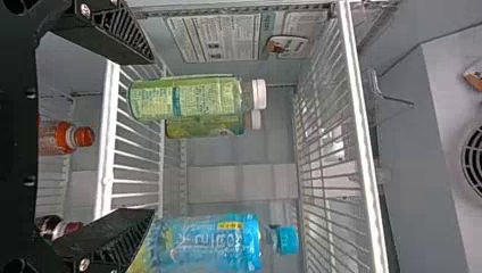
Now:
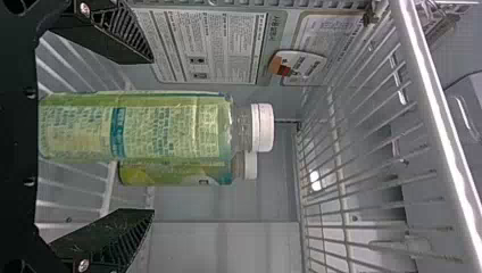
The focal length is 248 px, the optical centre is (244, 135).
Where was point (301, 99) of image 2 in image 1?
[294, 68]
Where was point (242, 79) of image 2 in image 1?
[247, 56]
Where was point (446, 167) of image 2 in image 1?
[354, 111]
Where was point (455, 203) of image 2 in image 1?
[356, 129]
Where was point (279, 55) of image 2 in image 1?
[272, 39]
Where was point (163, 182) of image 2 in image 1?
[196, 134]
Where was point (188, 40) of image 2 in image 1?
[207, 34]
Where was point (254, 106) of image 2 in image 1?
[253, 81]
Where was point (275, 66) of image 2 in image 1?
[271, 47]
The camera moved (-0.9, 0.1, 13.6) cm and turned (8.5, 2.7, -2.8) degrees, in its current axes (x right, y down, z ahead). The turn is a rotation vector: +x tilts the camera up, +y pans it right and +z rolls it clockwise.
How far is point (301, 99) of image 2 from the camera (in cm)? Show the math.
Same point in image 1: (294, 68)
Lens distortion: small
Without the rotation = (294, 68) rotated by (-8.5, -2.7, 2.8) degrees = (283, 109)
Shift in x = 283 − 301 = -18 px
Pixels from centre = 283 − 244 = 39 px
Depth = (focal length × move right − pixels from centre × move ahead) ÷ shift = (248 × (-0.9) − 39 × 13.6) ÷ (-18) = (-223.2 − 530.4) ÷ (-18) = -753.6 ÷ (-18) = 41.9 cm
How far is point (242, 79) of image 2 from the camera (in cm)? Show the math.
Same point in image 1: (247, 56)
Lens distortion: small
Without the rotation = (247, 56) rotated by (-8.5, -2.7, 2.8) degrees = (238, 95)
Shift in y = 95 − 79 = 16 px
Pixels from centre = 95 − 135 = -40 px
Depth = (focal length × move down − pixels from centre × move ahead) ÷ shift = (248 × 0.1 − (-40) × 13.6) ÷ 16 = (24.8 − (-544)) ÷ 16 = 568.8 ÷ 16 = 35.5 cm
